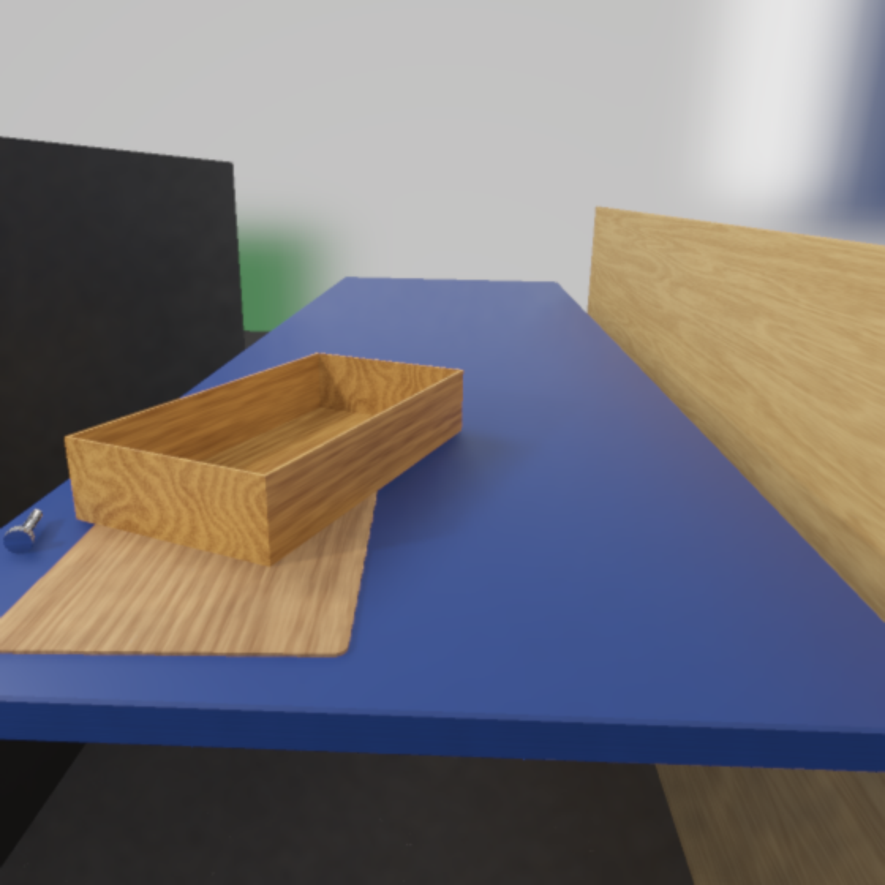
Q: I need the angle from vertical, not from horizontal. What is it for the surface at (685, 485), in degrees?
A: 90°
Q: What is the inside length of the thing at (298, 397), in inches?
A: 13.5 inches
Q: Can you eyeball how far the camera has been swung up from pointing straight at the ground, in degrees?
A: 71°
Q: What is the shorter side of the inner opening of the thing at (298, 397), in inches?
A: 6.9 inches
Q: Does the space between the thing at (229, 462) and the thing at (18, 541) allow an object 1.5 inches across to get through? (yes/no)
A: no
